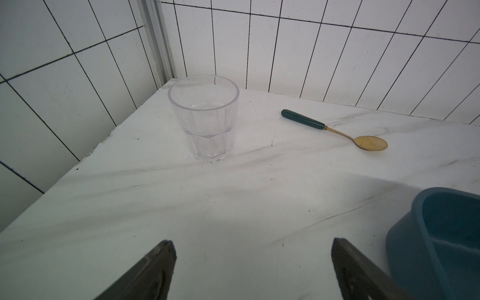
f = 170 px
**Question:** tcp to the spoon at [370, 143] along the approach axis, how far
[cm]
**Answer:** About 20.1 centimetres along the axis.

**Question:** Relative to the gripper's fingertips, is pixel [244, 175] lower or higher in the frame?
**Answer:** Pixel [244, 175] is higher in the frame.

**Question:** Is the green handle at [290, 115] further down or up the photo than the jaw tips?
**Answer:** The green handle at [290, 115] is further up in the photo.

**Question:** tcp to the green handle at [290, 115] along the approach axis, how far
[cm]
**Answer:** About 25.9 centimetres along the axis.

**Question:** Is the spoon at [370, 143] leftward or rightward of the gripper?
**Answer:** Right!

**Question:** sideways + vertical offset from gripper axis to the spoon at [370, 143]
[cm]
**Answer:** In the end effector's frame, pointing the fingers straight at the spoon at [370, 143] calls for a shift of 21.1 centimetres right and 3.1 centimetres down.

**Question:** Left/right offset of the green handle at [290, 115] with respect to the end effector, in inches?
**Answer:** 3.3 inches right to line up with the green handle at [290, 115].

